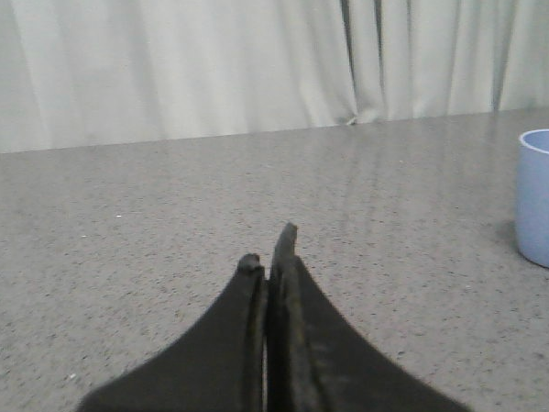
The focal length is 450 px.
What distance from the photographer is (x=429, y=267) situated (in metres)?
0.40

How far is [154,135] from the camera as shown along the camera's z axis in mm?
758

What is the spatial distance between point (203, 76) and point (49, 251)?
39.2 centimetres

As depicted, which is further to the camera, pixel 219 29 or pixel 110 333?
pixel 219 29

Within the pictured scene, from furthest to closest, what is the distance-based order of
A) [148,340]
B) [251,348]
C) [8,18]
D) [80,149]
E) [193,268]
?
[80,149], [8,18], [193,268], [148,340], [251,348]

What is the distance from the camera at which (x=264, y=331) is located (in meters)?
0.10

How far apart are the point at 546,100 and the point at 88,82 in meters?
0.84

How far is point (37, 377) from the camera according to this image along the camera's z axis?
30.4 centimetres

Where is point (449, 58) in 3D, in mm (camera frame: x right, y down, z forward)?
(310, -261, 789)

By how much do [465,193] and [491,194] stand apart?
28mm

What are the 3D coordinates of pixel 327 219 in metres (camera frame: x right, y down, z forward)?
(0.057, 0.015, 0.484)

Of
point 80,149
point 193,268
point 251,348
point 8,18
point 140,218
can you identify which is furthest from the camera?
point 80,149

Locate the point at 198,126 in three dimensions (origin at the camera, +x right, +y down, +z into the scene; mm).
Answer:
(-130, -137, 765)

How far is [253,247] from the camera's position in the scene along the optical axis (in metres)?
0.44

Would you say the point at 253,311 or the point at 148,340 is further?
the point at 148,340

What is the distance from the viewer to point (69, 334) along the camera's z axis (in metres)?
0.34

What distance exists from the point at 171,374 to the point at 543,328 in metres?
0.34

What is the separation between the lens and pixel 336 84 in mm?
764

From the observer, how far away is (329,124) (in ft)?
2.64

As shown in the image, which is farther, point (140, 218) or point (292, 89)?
point (292, 89)

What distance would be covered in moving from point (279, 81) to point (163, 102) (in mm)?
197

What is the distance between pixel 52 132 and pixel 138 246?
1.263ft

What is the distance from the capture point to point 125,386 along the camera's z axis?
0.202 feet
